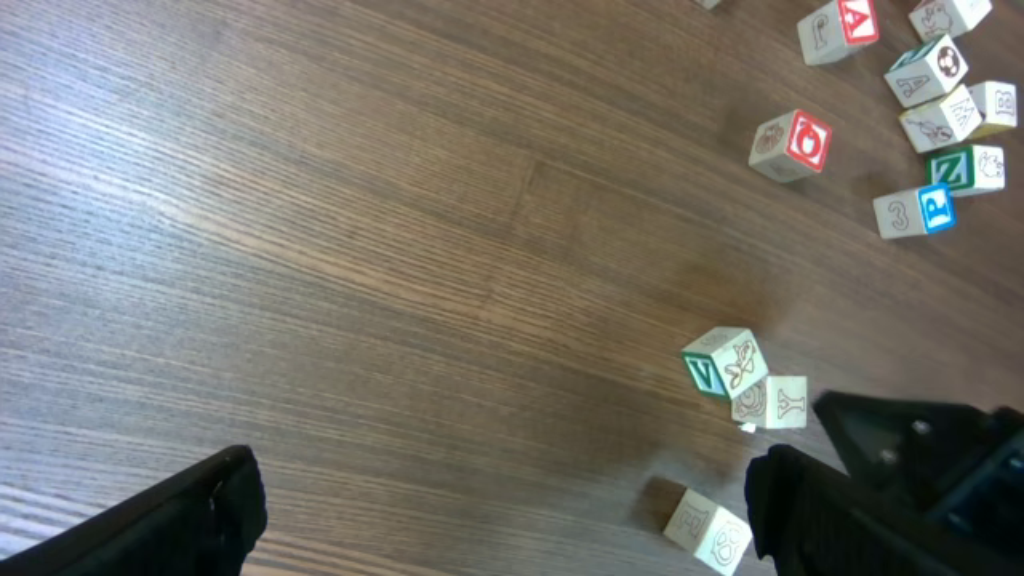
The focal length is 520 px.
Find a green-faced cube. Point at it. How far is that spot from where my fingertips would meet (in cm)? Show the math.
Where the fingertips would meet: pixel (507, 473), depth ≈ 9.5 cm
Green-faced cube: pixel (724, 359), depth ≈ 28.3 cm
Forward = object depth − fingertip depth = 28.3 − 9.5 = 18.8 cm
Right of the fingertips ≈ 11.6 cm
Down from the fingertips ≈ 0.4 cm
Distance = √(forward² + right² + down²) = √(18.8² + 11.6² + 0.4²) = 22.1 cm
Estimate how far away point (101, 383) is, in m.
0.22
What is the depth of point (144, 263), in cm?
22.8
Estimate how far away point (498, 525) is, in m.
0.27
